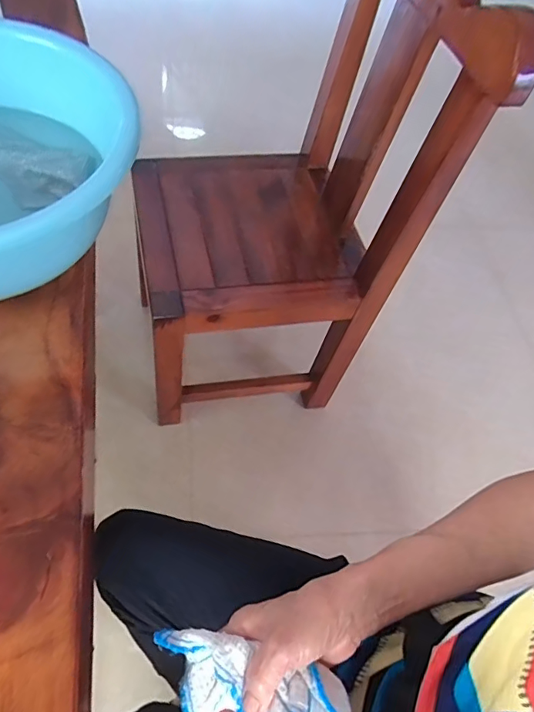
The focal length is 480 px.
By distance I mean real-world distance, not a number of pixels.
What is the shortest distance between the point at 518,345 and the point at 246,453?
89.1 cm

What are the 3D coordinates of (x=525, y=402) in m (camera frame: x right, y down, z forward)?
(0.699, 0.133, 1.394)

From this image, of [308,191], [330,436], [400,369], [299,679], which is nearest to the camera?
[299,679]

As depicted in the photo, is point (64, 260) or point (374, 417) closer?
point (64, 260)

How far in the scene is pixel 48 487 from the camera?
0.328 meters

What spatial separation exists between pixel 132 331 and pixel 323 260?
607mm

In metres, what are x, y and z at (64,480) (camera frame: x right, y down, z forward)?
(-0.150, 0.092, 0.334)

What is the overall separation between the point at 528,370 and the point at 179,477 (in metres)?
1.040

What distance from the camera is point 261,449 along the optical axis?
116.7cm

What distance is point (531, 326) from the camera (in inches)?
61.38

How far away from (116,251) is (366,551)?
1.025 metres

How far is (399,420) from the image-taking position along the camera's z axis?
4.205 feet

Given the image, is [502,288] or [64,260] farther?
[502,288]

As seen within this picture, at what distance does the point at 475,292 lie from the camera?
1556mm

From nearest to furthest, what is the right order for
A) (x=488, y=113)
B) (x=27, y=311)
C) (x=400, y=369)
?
(x=27, y=311)
(x=488, y=113)
(x=400, y=369)

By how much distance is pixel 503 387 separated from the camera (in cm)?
140.8

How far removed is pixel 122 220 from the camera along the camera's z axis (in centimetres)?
132.8

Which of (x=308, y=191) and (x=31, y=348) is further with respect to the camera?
(x=308, y=191)

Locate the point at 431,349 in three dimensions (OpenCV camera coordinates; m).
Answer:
(0.463, -0.013, 1.432)

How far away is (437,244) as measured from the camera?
161.1 cm

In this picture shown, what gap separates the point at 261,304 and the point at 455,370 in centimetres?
77.5

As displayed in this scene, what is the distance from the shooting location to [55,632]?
0.279 m

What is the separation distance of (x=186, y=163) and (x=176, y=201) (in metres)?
0.123
